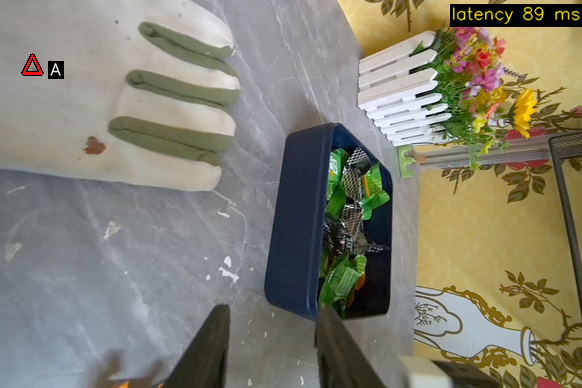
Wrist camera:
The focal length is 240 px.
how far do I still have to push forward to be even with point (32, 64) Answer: approx. 76 millimetres
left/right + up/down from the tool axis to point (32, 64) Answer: left 123 millimetres, up 82 millimetres
